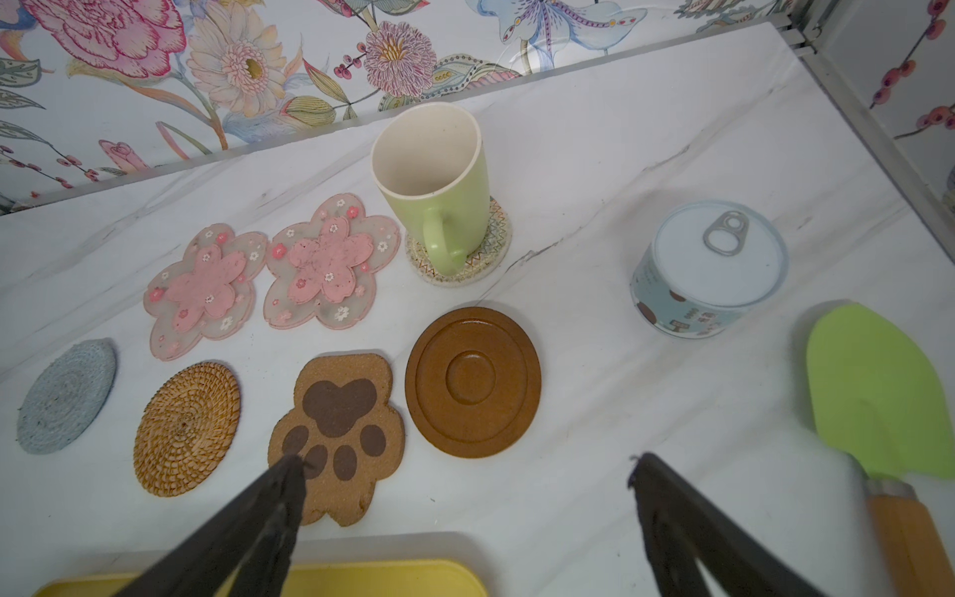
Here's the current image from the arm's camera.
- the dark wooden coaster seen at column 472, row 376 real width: 10.8 centimeters
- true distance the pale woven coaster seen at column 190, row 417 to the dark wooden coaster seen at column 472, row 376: 26.7 centimeters
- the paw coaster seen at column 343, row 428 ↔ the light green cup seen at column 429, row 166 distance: 21.3 centimeters
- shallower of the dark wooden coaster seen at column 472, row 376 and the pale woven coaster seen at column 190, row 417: the dark wooden coaster
